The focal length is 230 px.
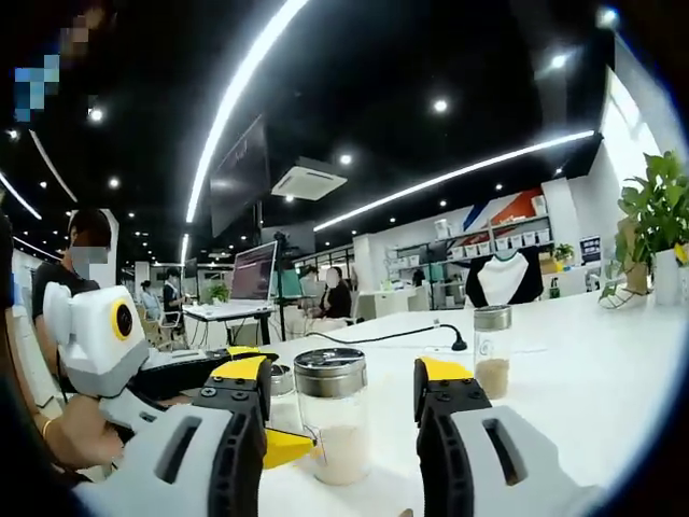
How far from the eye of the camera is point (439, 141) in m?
3.044

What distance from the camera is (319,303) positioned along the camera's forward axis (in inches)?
109.24

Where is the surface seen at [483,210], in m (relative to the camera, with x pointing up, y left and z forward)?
(1.138, -3.387, 4.591)

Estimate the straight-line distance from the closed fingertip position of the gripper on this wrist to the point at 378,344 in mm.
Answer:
529

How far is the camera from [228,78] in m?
1.554

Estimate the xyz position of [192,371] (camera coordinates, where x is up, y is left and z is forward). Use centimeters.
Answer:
(-9.6, 12.8, 14.5)

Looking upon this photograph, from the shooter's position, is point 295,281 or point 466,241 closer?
point 295,281

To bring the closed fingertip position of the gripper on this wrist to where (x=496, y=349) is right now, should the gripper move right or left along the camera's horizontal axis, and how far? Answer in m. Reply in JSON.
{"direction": "right", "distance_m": 0.181}

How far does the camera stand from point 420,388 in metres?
0.084

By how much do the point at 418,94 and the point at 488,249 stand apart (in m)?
3.545

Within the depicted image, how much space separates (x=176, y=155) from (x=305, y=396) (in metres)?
3.763

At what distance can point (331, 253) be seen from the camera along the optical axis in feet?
20.713

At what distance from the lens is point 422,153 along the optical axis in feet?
11.169

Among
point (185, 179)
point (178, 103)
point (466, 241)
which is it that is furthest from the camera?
point (466, 241)

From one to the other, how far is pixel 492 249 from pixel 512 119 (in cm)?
273.6

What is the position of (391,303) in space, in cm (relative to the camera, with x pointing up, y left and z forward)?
(-71.1, -77.8, 349.1)

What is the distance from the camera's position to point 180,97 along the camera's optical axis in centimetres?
154.2

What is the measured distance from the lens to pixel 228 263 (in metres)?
5.571

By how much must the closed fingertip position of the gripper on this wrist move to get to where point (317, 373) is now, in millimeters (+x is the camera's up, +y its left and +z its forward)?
(-20, 28, 8)

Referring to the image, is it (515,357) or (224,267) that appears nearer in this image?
(515,357)

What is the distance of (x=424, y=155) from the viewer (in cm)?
345.1

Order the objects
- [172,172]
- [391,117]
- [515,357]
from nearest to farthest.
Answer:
[515,357] < [391,117] < [172,172]

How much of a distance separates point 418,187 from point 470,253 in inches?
80.34

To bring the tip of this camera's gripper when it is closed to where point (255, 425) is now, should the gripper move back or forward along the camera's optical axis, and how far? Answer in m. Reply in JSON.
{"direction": "back", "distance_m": 0.074}

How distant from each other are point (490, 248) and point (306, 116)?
4302 mm

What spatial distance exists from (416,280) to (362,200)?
2.444m

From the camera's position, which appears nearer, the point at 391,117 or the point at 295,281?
the point at 295,281
